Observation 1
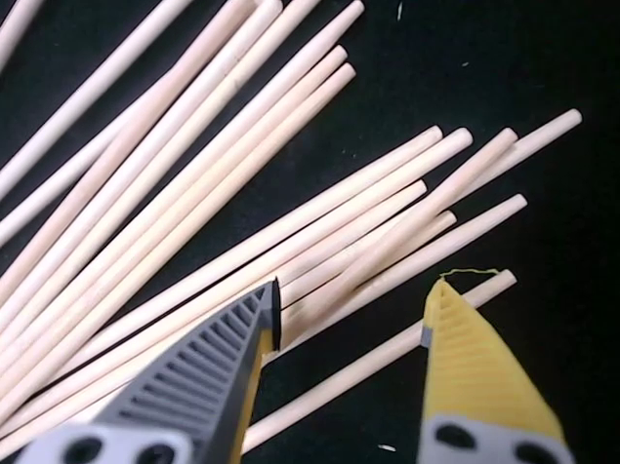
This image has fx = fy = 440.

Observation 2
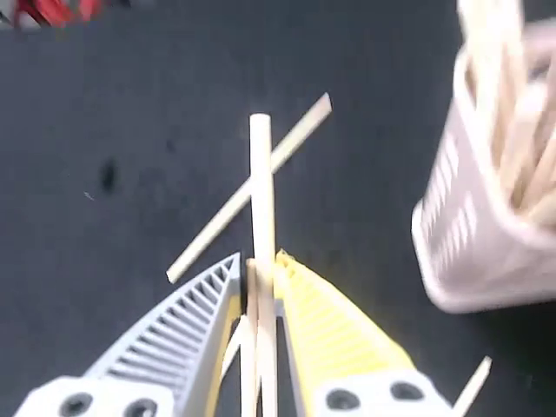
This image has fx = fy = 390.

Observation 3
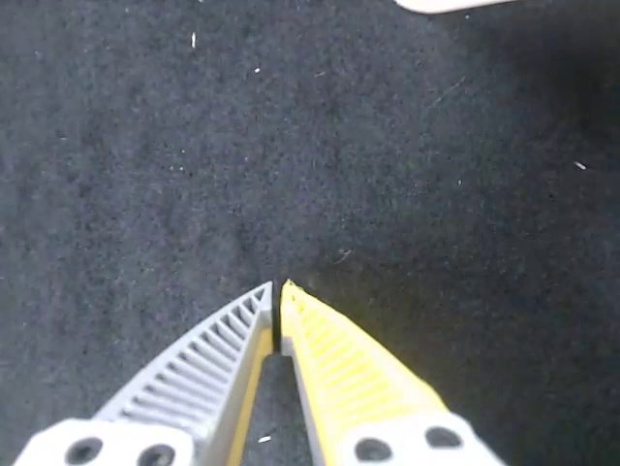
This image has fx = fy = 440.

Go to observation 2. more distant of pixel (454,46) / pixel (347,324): pixel (454,46)
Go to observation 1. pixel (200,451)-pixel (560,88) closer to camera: pixel (200,451)
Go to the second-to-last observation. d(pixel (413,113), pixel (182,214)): 21.2 cm
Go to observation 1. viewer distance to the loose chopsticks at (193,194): 13.7 cm
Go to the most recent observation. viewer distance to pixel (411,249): 13.5 cm
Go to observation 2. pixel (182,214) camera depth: 34.1 cm
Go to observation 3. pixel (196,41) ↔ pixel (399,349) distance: 11.9 cm
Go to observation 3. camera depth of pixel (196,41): 14.8 cm
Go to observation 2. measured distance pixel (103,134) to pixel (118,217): 9.6 cm
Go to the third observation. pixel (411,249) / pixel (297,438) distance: 6.6 cm
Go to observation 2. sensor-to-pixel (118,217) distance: 35.4 cm
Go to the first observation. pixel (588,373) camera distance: 13.1 cm
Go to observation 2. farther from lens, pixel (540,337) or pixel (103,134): pixel (103,134)
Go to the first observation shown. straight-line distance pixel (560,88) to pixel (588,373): 8.2 cm
